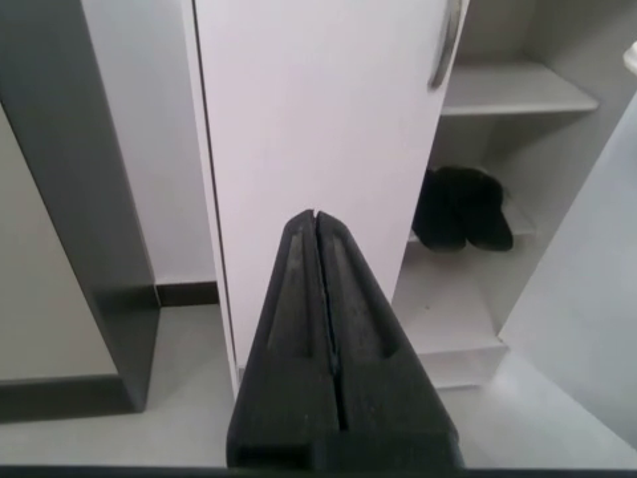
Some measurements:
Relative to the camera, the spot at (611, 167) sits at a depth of 59 cm.
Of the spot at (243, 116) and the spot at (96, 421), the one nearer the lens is the spot at (243, 116).
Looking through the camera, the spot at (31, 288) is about 55 cm away.
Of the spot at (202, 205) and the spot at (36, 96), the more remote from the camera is the spot at (202, 205).
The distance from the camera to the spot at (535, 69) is 67 cm.
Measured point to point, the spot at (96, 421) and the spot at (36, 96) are 61 cm apart.
